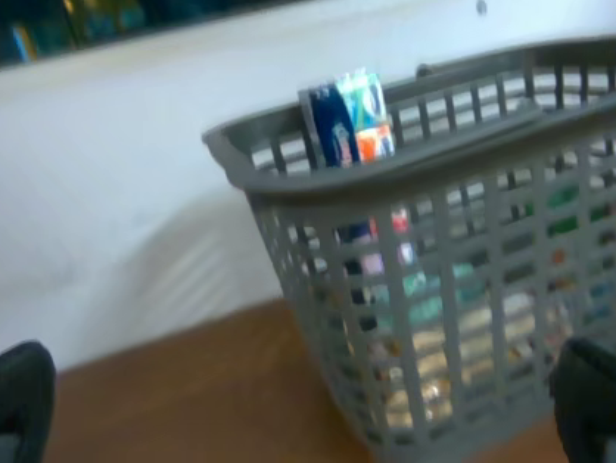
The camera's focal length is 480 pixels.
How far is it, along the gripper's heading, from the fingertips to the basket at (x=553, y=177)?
The basket is 205 mm ahead.
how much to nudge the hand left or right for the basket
147 mm to the right, roughly.
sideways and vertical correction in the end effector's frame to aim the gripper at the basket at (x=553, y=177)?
It's 147 mm to the right and 48 mm down in the gripper's frame.
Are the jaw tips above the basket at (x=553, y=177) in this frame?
No.
